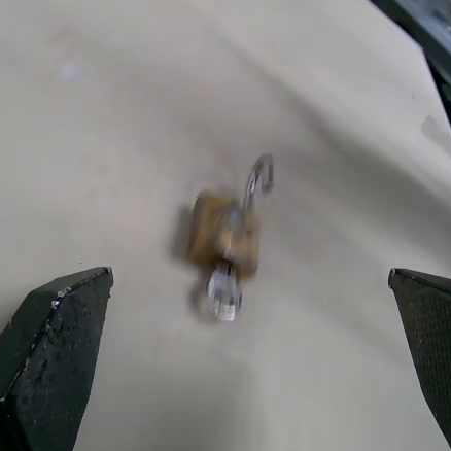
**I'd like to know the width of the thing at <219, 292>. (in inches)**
Approx. 0.4 inches

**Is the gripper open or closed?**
Open

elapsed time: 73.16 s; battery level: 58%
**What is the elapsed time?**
73.16 s

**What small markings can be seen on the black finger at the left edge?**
Small pale specks

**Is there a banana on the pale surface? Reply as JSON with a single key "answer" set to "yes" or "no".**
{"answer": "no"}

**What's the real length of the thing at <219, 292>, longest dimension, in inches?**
Approx. 0.7 inches

